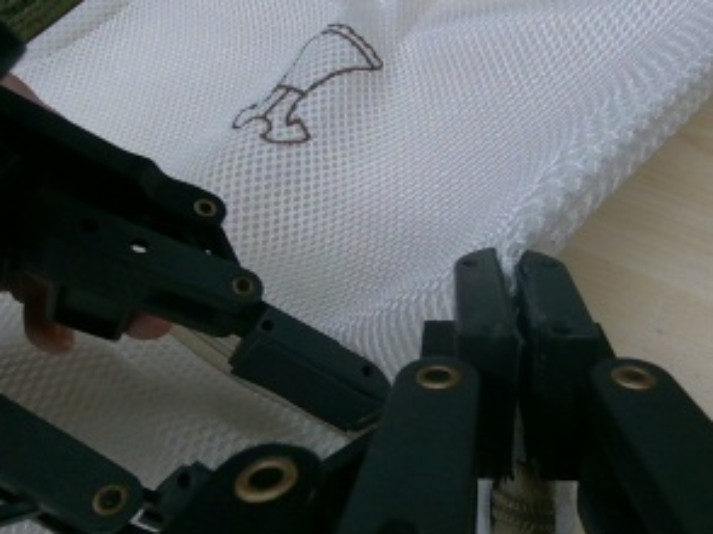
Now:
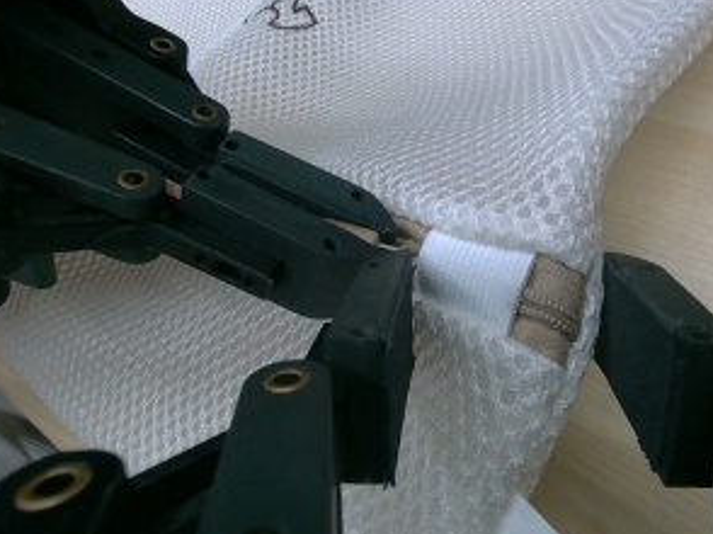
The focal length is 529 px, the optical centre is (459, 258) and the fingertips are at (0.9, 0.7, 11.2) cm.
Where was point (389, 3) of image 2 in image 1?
[382, 119]
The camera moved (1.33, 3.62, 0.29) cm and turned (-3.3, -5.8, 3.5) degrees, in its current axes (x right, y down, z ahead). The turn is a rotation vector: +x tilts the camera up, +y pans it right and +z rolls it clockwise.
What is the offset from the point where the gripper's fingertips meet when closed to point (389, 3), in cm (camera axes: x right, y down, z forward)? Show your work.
In image 1: (382, 119)
Lens distortion: small
Corrected for the turn = (382, 119) rotated by (3.3, 5.8, -3.5) degrees = (426, 91)
Disparity in y = 91 - 3 = 88 px
Pixels from centre = 91 - 258 = -167 px
Depth = (focal length * move down - pixels from centre * move ahead) / disparity = (529 * 3.62 - (-167) * 0.29) / 88 = (1914.98 - (-48.43)) / 88 = 1963.41 / 88 = 22.3 cm
Right of the camera = (x - centre x) * depth / focal length = (389 - 459) * 22.3 / 529 = -3.0 cm
Down from the camera = (y - centre y) * depth / focal length = (3 - 258) * 22.3 / 529 = -10.7 cm
Offset = (right, down, depth) - fingertips = (-3.0, -10.7, 22.3) - (0.9, 0.7, 11.2) = (-3.9, -11.4, 11.1) cm
Would the fingertips close on that exact spot? no
